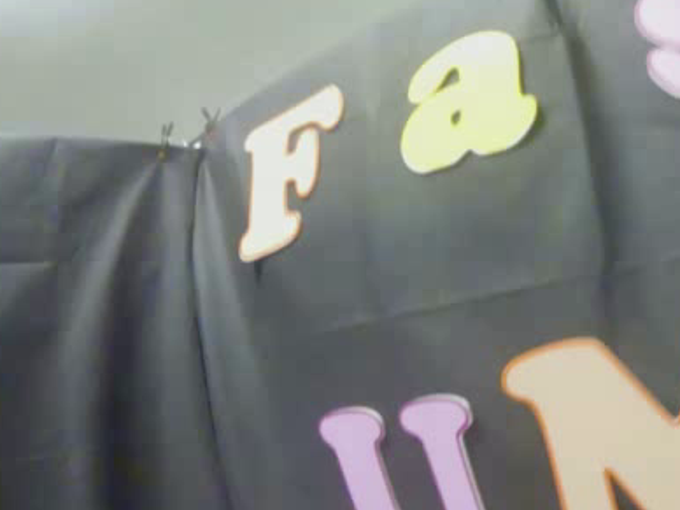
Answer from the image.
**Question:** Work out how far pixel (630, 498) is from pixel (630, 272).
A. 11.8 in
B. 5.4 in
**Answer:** A

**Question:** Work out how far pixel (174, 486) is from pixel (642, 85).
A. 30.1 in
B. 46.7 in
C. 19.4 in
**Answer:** B

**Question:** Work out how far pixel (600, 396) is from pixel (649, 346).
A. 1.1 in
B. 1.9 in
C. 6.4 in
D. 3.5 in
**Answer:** D

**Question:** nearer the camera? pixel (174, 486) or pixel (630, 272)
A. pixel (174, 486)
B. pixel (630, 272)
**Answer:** B

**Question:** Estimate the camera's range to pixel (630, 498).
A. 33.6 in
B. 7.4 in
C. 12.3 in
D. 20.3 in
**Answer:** D

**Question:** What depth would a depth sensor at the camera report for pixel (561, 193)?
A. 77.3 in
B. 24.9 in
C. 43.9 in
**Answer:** B

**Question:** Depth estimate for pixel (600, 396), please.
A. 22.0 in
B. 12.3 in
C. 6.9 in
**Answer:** A

